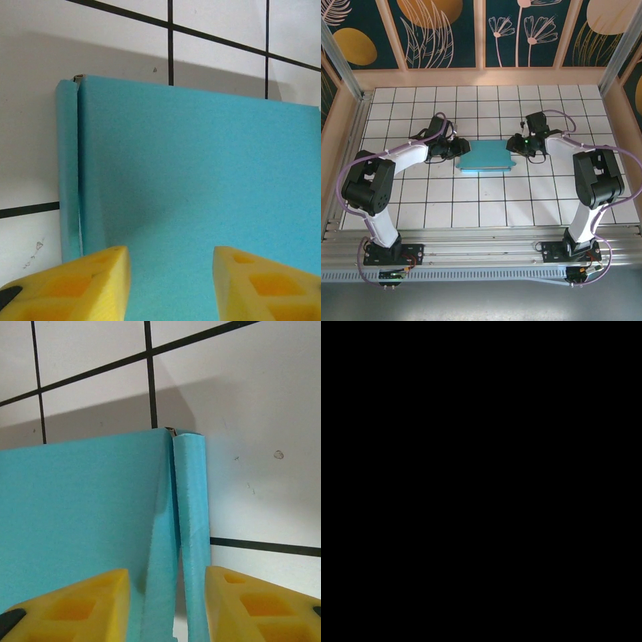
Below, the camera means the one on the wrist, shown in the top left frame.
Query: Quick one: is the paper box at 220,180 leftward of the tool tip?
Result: No.
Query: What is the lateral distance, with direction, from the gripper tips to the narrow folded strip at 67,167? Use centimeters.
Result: 4.2 cm to the left.
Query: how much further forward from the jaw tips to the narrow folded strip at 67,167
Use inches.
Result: About 1.1 in.
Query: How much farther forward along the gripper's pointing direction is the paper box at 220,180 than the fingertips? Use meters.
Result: About 0.038 m.
